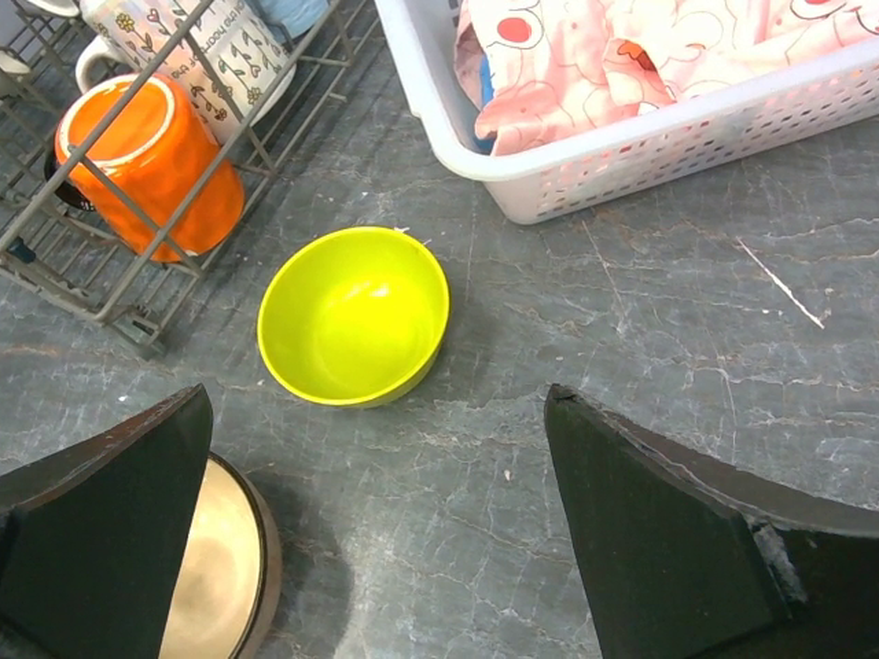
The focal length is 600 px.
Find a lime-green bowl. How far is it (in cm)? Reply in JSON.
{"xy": [355, 305], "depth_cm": 38.6}
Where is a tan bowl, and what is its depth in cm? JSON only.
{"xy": [225, 596], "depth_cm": 32.6}
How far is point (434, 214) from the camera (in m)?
0.41
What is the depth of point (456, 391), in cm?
35.4
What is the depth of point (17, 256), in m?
0.33
